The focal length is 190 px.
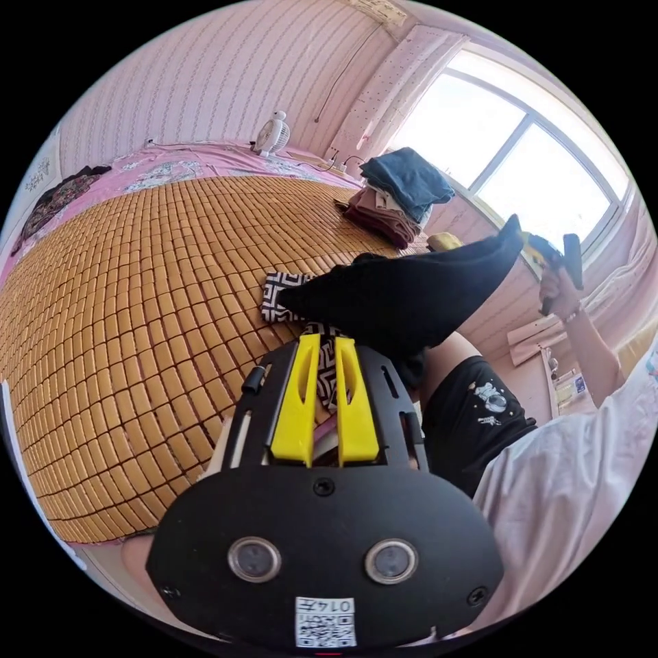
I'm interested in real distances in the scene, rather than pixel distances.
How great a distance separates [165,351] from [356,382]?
23.5 centimetres

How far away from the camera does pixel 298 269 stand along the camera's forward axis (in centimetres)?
35.4

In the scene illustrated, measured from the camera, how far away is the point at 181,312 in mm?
216

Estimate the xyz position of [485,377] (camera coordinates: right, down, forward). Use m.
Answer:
(0.286, 0.076, 0.286)

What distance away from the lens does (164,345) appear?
186mm

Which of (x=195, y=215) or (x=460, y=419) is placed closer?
(x=460, y=419)

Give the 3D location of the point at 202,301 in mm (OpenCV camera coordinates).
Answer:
(-184, -49, 238)

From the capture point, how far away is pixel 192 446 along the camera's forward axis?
0.149 m

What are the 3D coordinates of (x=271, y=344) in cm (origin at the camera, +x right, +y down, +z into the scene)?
(-8.1, 1.1, 25.1)

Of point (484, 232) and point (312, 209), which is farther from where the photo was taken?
point (484, 232)

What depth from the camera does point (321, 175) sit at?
2.794 ft

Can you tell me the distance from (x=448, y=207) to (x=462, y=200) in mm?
133

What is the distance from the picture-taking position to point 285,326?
27.5 centimetres

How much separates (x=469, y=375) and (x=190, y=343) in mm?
448

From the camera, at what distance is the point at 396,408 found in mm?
75

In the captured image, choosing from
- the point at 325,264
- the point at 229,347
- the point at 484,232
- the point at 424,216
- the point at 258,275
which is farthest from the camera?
the point at 484,232

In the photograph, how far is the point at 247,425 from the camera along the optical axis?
0.067 metres

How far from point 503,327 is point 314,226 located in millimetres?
1548

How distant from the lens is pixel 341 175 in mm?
997

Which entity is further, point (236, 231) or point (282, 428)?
point (236, 231)

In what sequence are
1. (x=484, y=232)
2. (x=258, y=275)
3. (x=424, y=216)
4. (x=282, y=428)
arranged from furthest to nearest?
1. (x=484, y=232)
2. (x=424, y=216)
3. (x=258, y=275)
4. (x=282, y=428)

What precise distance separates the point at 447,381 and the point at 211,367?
1.261ft

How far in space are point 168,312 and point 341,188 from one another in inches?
38.40
